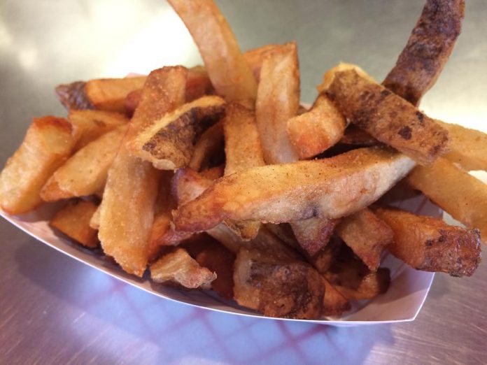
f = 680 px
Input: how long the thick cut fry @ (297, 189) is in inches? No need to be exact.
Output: 3
